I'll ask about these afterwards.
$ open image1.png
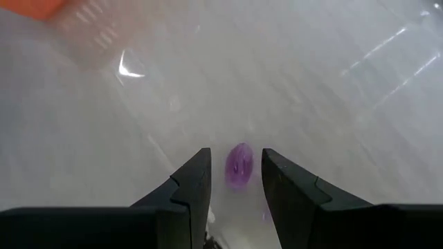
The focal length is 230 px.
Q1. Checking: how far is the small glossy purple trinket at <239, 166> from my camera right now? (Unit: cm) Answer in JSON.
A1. {"value_cm": 12.8}

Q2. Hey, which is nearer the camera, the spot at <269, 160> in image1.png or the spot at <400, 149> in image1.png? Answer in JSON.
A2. {"value": "spot at <269, 160> in image1.png"}

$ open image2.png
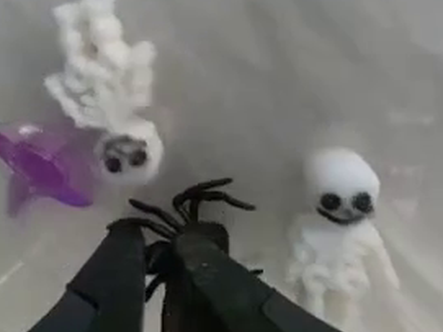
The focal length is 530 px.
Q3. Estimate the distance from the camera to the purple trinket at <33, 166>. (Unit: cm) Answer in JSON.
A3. {"value_cm": 10.1}

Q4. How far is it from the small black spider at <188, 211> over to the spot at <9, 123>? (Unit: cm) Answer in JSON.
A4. {"value_cm": 4.0}

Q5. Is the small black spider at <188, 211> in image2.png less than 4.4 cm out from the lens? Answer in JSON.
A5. {"value": false}

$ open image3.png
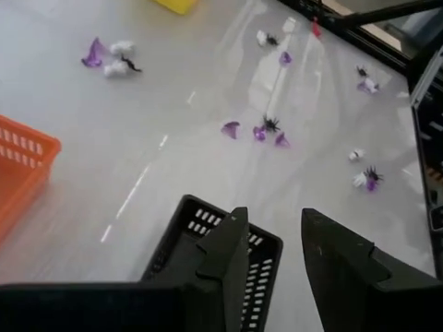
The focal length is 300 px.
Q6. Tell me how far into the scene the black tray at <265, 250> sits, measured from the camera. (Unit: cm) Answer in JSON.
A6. {"value_cm": 31.1}

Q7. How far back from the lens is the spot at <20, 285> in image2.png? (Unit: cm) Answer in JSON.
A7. {"value_cm": 11.5}

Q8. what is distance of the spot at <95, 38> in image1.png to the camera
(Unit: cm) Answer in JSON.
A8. {"value_cm": 16.0}

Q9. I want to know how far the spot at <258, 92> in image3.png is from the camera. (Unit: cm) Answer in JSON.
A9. {"value_cm": 48.8}

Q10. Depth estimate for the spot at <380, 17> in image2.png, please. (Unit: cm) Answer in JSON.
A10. {"value_cm": 9.3}

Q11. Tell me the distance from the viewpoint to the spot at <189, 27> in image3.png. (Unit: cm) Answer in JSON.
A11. {"value_cm": 51.2}

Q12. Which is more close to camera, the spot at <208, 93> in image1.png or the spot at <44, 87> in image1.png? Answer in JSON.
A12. {"value": "spot at <208, 93> in image1.png"}

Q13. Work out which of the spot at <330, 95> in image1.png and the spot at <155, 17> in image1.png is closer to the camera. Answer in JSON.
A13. {"value": "spot at <330, 95> in image1.png"}

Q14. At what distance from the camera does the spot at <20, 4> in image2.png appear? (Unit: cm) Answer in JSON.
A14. {"value_cm": 9.4}

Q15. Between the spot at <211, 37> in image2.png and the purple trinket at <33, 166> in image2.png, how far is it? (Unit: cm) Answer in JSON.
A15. {"value_cm": 4.2}

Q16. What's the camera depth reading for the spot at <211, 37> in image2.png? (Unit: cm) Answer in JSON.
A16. {"value_cm": 9.5}

